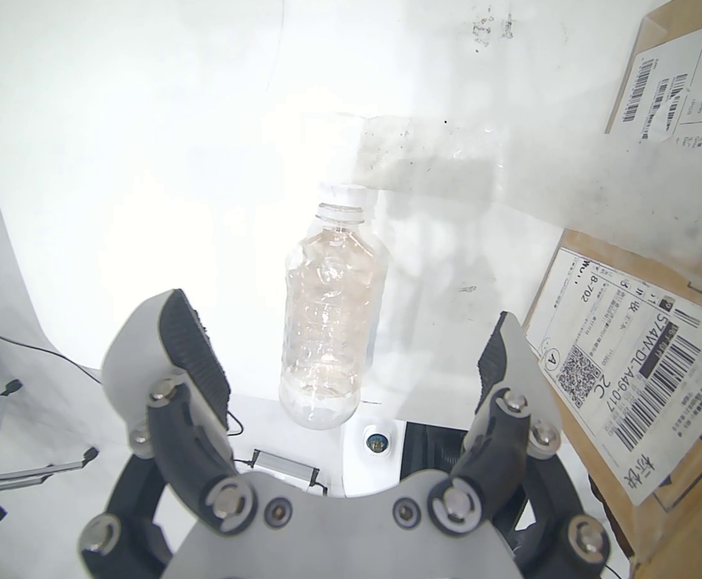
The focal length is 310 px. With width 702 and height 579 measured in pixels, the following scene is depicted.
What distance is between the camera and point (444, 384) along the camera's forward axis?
276 millimetres

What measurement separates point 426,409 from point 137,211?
311mm

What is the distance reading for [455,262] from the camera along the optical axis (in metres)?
0.231

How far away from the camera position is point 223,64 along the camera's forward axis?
196 millimetres

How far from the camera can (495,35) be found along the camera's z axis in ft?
0.574

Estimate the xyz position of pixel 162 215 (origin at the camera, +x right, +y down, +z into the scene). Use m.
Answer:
(-0.154, -0.060, 0.242)

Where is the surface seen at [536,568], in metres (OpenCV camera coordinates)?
(0.041, 0.062, 0.061)

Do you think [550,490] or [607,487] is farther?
[607,487]

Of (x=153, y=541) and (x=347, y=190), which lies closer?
(x=153, y=541)

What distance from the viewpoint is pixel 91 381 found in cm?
119.5

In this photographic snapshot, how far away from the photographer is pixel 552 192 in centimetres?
20.1

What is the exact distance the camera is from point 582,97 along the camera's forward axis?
0.181 meters

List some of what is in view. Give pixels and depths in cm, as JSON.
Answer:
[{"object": "white cap", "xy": [348, 195], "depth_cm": 17.9}]

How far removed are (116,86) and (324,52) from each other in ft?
0.504

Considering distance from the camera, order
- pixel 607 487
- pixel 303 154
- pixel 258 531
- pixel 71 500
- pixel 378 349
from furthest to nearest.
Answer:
pixel 71 500 > pixel 378 349 > pixel 303 154 > pixel 607 487 > pixel 258 531

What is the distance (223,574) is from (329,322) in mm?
151

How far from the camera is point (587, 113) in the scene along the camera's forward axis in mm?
184

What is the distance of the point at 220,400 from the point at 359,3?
22.7cm
